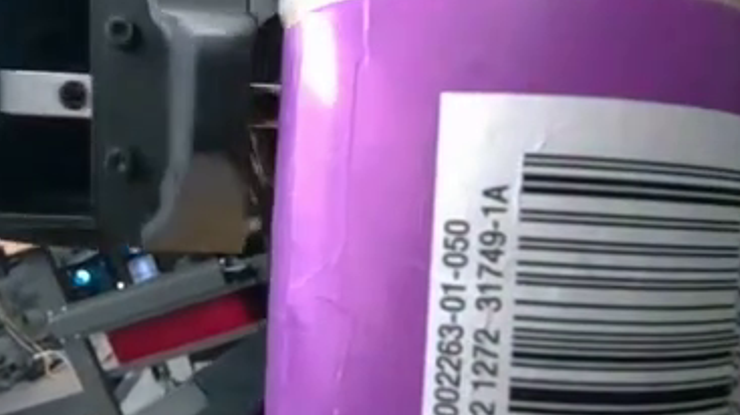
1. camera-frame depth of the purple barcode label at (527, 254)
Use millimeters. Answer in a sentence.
The range from the camera to the purple barcode label at (527, 254) is 50 mm.
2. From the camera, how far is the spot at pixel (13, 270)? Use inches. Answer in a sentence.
From the viewpoint of this photo, the spot at pixel (13, 270) is 166.9 in away.
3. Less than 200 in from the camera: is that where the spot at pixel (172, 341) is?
Yes.
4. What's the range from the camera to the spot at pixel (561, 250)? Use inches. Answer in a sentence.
The spot at pixel (561, 250) sits 2.0 in from the camera.
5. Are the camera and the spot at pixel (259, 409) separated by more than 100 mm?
No.
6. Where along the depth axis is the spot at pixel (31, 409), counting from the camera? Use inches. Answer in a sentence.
The z-distance from the camera to the spot at pixel (31, 409) is 133.7 in.
